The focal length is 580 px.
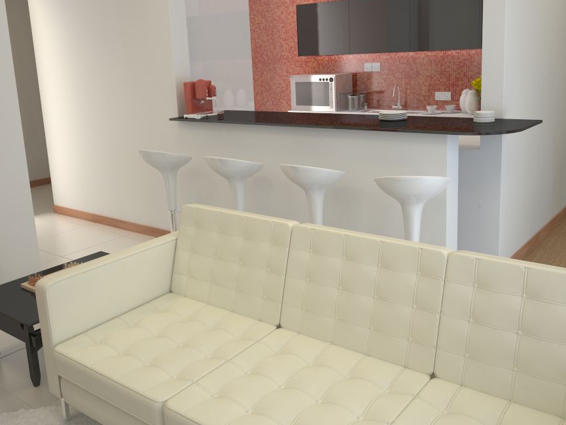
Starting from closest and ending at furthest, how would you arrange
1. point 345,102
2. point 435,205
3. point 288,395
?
point 288,395
point 435,205
point 345,102

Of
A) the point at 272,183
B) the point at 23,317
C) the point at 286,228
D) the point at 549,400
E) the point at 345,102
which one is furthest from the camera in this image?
the point at 345,102

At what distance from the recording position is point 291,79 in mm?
7575

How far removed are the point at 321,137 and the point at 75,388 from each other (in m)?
2.41

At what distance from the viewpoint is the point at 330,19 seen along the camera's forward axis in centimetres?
713

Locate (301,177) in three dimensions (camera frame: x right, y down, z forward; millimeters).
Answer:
(120, -232, 3786)

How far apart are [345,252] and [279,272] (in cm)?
38

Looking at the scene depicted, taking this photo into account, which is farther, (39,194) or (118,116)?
(39,194)

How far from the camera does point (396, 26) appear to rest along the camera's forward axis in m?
6.60

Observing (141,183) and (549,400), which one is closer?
(549,400)

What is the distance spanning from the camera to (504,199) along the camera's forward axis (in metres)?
4.27

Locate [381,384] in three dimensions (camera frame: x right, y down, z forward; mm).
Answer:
(389, 675, 2328)

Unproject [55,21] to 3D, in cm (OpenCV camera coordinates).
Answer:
(-242, -203, 606)

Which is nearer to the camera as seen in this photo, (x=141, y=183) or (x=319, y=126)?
(x=319, y=126)

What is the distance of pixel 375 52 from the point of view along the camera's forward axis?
22.5 ft

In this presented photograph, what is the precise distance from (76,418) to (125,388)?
723mm

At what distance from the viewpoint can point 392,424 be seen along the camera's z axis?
2078 millimetres

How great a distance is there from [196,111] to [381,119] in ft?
5.55

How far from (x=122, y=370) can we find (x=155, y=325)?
41 cm

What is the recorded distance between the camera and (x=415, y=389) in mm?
2262

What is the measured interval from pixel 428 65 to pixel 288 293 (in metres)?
4.91

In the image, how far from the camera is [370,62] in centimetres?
732

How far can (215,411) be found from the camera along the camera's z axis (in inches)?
86.8
